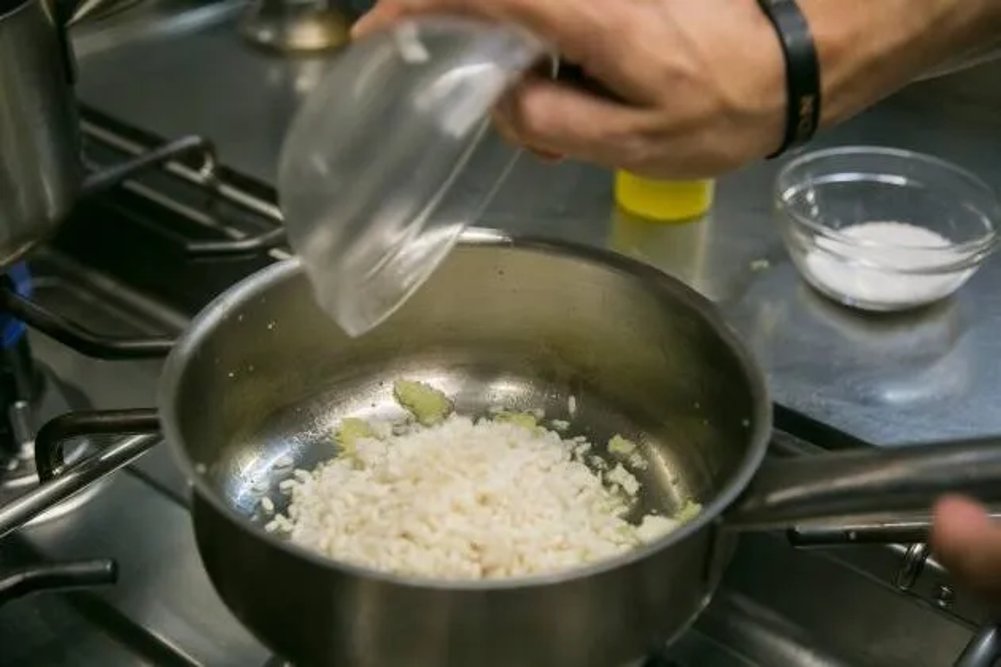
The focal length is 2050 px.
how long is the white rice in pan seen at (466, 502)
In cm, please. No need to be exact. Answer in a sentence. The estimated length of the white rice in pan seen at (466, 502) is 14 cm.
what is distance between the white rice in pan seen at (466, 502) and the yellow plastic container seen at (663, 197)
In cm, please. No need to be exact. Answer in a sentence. distance from the white rice in pan seen at (466, 502) to the yellow plastic container seen at (663, 197) is roughly 21 cm
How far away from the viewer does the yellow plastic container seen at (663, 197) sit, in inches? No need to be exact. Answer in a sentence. Measured from the camera, the yellow plastic container seen at (663, 197) is 34 in away.
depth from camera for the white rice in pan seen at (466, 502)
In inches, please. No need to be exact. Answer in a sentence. The z-distance from the camera to the white rice in pan seen at (466, 502) is 28 in.
